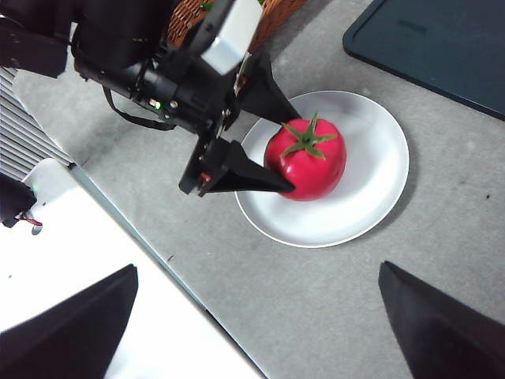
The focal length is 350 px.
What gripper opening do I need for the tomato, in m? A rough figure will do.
0.07 metres
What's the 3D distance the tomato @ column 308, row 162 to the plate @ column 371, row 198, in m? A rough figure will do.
0.08 metres
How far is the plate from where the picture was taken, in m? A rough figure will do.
0.36 metres
